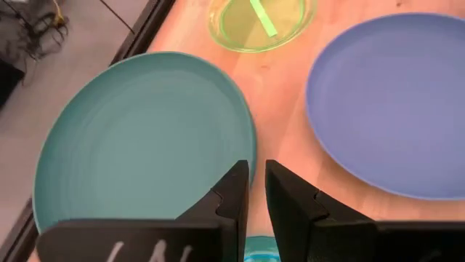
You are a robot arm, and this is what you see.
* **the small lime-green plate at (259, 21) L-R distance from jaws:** 1.0 in to the right
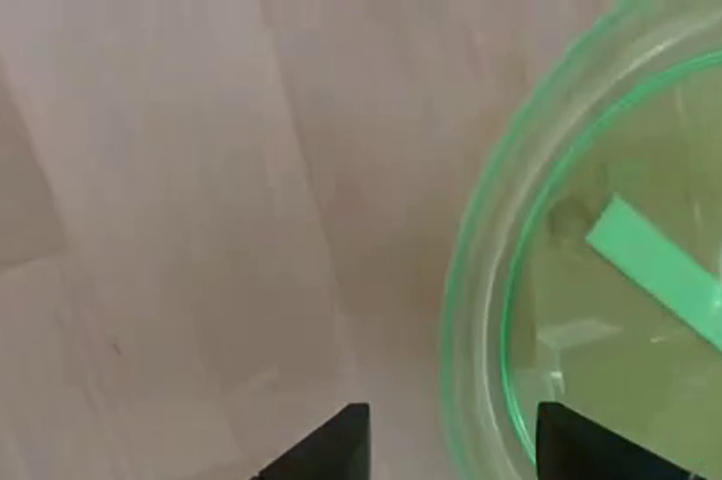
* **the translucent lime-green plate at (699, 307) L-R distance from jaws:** 2.5 in to the right
